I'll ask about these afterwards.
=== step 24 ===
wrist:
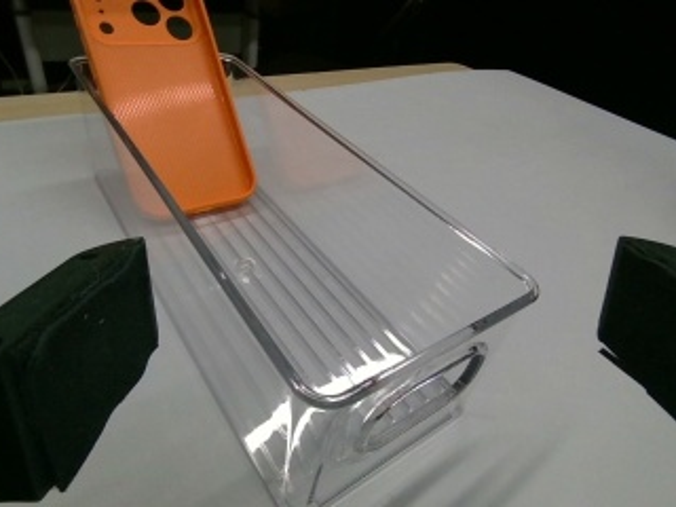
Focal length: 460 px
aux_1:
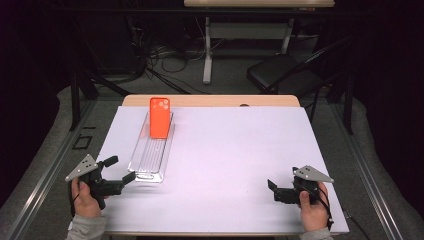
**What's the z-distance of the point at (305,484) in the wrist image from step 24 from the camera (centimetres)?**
About 14.1 cm

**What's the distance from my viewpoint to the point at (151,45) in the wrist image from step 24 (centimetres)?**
About 28.2 cm

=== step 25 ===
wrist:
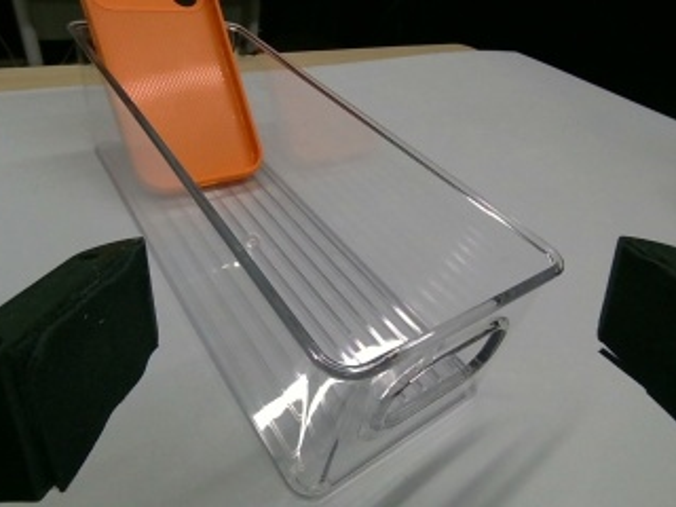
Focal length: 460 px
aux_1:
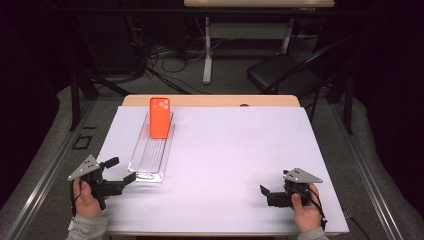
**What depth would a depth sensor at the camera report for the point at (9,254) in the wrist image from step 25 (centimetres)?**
About 20.6 cm

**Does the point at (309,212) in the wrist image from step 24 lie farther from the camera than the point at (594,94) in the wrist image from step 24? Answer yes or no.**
No

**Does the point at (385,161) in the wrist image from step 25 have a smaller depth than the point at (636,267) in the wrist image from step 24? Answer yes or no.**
No

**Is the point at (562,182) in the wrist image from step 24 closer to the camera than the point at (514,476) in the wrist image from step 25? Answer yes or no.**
No

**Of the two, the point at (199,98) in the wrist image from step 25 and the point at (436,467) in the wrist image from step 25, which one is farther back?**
The point at (199,98) in the wrist image from step 25

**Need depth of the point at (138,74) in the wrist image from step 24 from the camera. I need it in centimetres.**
About 27.6 cm

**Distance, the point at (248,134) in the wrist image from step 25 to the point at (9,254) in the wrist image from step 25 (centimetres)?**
About 14.2 cm

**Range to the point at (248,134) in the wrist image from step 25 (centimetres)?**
About 28.5 cm

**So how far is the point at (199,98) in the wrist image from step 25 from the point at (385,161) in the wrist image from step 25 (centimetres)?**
About 13.3 cm

